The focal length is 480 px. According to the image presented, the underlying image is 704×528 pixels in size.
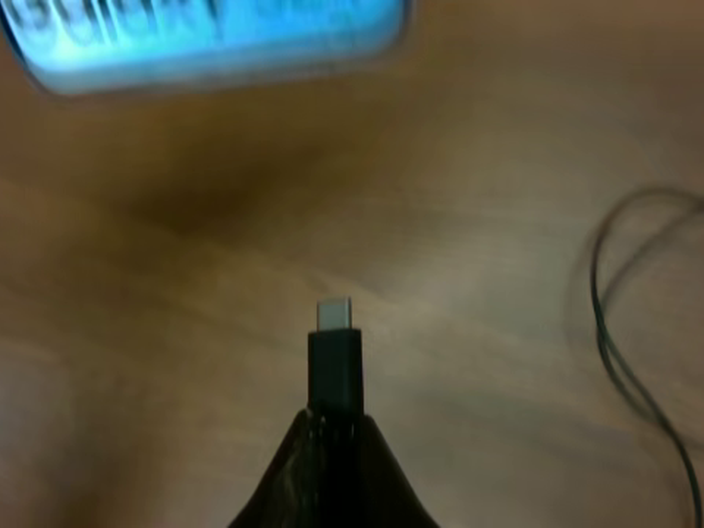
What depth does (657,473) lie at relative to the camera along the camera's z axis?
0.381 metres

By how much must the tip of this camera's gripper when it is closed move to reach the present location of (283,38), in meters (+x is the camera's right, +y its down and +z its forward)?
(-0.010, -0.071, -0.018)

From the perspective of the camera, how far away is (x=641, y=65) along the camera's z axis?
435 mm

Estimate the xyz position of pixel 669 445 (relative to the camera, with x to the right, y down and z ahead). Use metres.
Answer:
(0.256, 0.146, 0.383)

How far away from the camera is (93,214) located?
52.1 cm

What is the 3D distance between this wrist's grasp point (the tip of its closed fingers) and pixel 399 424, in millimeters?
351

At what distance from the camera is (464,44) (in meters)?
0.471

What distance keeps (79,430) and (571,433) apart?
47.2cm

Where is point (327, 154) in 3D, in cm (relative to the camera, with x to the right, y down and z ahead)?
(-2.5, -11.0, 48.0)

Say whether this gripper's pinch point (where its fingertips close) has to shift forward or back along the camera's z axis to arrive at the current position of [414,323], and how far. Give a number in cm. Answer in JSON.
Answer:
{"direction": "forward", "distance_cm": 34.2}

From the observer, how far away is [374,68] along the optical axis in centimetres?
48.6

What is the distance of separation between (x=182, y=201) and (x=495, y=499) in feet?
1.356

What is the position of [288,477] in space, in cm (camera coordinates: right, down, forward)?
(-0.9, 3.0, 6.6)

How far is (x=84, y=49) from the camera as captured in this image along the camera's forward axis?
81 millimetres

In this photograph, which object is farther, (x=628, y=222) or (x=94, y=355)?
(x=94, y=355)

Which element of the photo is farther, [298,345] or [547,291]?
[298,345]

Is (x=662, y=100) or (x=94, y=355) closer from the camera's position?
(x=662, y=100)

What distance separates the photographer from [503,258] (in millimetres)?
431

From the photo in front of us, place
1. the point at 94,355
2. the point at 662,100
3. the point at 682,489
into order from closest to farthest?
the point at 682,489 → the point at 662,100 → the point at 94,355

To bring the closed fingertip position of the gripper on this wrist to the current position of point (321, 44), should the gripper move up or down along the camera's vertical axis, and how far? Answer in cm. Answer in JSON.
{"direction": "up", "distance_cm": 7.0}

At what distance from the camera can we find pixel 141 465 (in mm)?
465

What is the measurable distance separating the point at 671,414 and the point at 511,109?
298 mm

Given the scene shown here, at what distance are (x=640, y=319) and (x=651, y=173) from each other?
129 millimetres

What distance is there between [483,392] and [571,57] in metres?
0.323

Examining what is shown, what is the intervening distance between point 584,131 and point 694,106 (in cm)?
9.4

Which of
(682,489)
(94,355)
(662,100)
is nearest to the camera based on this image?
(682,489)

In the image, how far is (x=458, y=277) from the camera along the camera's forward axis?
1.431 feet
